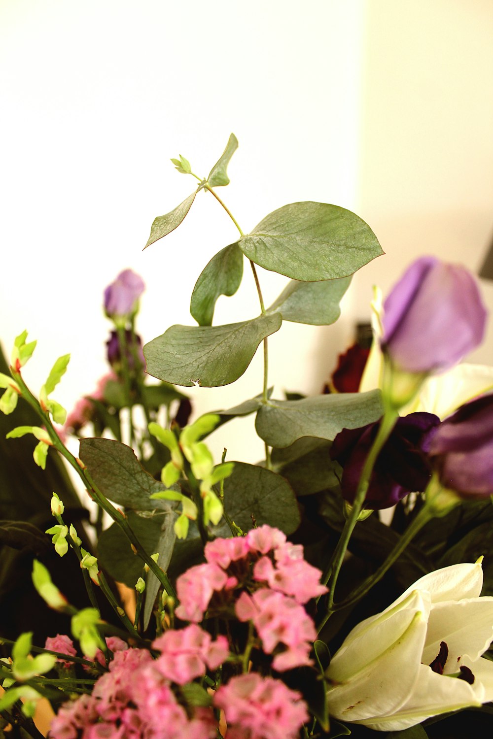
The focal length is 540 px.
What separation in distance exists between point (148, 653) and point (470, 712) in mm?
193

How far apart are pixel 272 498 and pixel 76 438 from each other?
36 cm

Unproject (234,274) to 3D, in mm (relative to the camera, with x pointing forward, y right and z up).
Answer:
(334, -7, 58)

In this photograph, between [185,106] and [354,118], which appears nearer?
[185,106]

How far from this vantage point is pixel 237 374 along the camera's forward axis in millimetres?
282

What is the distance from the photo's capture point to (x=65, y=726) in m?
0.20

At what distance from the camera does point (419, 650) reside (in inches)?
8.8

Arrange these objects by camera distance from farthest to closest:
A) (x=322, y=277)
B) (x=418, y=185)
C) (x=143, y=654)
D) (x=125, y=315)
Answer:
(x=418, y=185), (x=125, y=315), (x=322, y=277), (x=143, y=654)

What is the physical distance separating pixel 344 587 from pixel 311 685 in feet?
0.37

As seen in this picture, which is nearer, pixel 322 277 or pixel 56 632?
pixel 322 277

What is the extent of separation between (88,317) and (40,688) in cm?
45

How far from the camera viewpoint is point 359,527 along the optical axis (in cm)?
31

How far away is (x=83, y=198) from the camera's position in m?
0.57

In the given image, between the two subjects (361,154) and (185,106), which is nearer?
(185,106)

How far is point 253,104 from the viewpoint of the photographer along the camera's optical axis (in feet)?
2.00

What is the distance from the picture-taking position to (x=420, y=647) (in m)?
0.22

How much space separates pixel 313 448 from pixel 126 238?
366mm

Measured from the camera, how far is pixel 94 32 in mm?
516

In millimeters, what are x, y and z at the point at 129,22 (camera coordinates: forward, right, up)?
(527, -114, 338)

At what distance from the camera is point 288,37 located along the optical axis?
64 centimetres

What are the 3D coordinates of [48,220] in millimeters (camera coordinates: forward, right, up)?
(558, -204, 154)

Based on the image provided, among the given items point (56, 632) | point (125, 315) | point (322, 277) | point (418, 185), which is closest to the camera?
point (322, 277)
